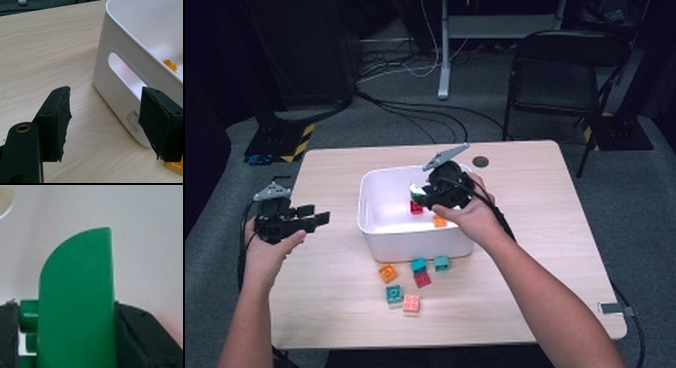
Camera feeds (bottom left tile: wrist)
Euclidean distance the curved building brick at pixel (79, 324) to the surface at (136, 257) (millimetres) ... 178
nearer the camera, the surface at (172, 330) or the curved building brick at pixel (79, 324) ... curved building brick at pixel (79, 324)
the surface at (136, 257) camera range (millimetres) ... 271
viewer distance to the surface at (68, 204) (millimetres) ... 277
the surface at (136, 359) distance to camera (millimetres) ... 81
the surface at (26, 266) depth (from camera) (millimetres) ... 312
the surface at (145, 346)–the surface at (90, 299) distance (millimetres) ... 25
